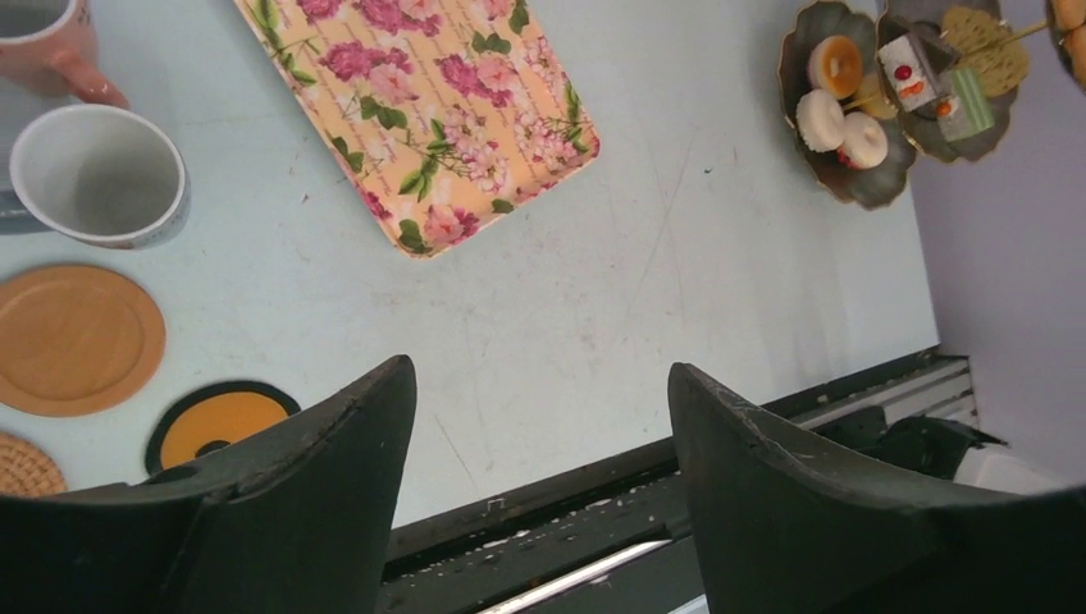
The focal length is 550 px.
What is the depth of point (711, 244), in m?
0.567
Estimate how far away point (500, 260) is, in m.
0.457
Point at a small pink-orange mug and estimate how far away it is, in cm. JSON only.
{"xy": [50, 44], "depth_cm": 26.5}
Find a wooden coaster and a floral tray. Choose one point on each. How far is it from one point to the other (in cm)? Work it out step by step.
Wooden coaster: at (81, 319), depth ≈ 32.3 cm
Floral tray: at (436, 92), depth ≈ 43.9 cm
Difference across the image ≈ 25.9 cm
Depth difference = 43.9 - 32.3 = 11.6 cm
Total distance = sqrt(difference across the image^2 + depth difference^2) = sqrt(25.9^2 + 11.6^2) = 28.4 cm
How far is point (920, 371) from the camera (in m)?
0.720
